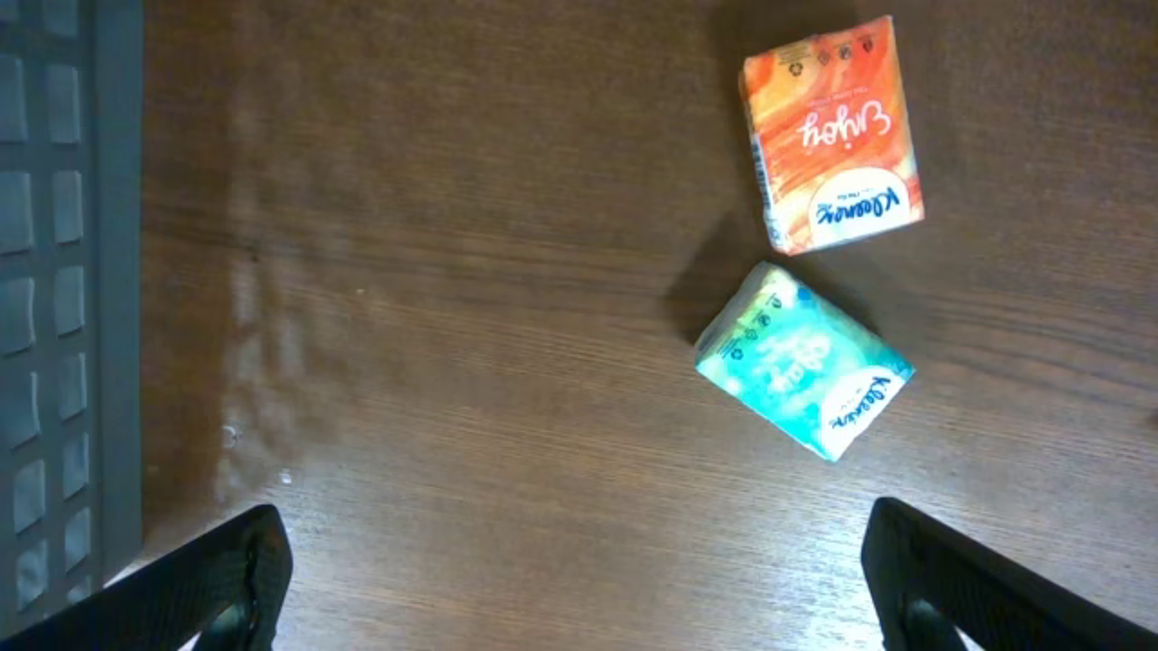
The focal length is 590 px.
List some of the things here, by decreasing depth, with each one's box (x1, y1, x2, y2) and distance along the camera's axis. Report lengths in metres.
1. turquoise tissue pack: [697, 262, 916, 461]; 0.235 m
2. orange tissue pack: [742, 16, 925, 255]; 0.215 m
3. gray plastic basket: [0, 0, 143, 638]; 0.209 m

